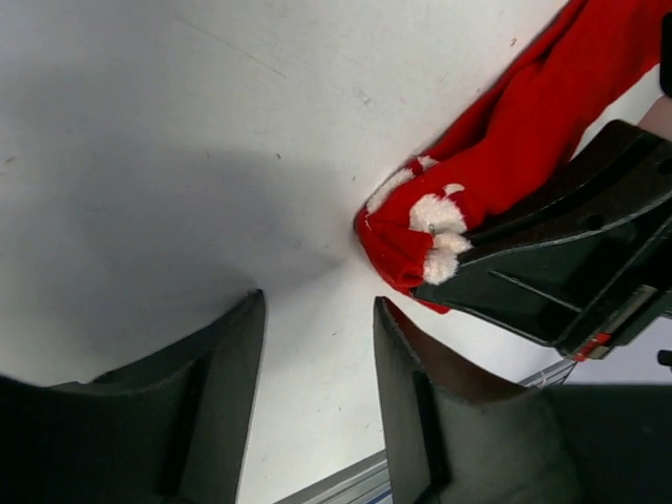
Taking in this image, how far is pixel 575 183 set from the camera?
0.605 feet

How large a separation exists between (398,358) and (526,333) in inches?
5.49

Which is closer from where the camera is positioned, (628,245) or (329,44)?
(329,44)

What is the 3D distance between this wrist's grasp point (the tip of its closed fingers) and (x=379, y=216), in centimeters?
4.3

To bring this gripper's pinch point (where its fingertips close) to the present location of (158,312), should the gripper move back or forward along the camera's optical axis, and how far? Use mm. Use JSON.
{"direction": "back", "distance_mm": 21}

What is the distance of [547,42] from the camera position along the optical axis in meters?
0.17

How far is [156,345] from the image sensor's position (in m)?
0.14

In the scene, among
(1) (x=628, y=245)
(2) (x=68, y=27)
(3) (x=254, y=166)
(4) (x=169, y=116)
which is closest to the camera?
(2) (x=68, y=27)

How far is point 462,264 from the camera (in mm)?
182

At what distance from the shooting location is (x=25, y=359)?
4.35 inches

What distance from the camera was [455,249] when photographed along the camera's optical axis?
0.18m

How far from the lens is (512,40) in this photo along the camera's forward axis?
164 mm

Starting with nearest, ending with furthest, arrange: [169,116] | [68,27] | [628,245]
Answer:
[68,27]
[169,116]
[628,245]

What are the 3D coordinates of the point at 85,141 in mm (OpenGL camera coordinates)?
(-56, 26, -92)

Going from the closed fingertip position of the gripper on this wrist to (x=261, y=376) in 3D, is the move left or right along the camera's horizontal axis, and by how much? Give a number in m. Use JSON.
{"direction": "left", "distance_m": 0.026}

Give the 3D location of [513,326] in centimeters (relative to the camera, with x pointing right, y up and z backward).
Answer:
(8.9, -3.5, -20.3)

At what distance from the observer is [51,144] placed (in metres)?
0.09

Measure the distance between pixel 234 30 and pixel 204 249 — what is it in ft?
0.20

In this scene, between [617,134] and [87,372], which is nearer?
[87,372]

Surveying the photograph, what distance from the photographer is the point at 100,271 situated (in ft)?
0.36

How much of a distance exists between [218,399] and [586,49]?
202 millimetres

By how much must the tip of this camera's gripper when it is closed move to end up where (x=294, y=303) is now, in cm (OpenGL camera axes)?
(-1.0, -0.2, -1.8)

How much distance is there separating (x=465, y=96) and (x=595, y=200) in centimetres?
7.2

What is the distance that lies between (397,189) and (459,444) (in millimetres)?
123

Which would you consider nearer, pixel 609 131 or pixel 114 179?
pixel 114 179

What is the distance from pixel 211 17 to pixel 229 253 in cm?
6.8

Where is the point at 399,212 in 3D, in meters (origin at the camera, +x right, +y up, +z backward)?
(0.026, 0.017, -0.167)
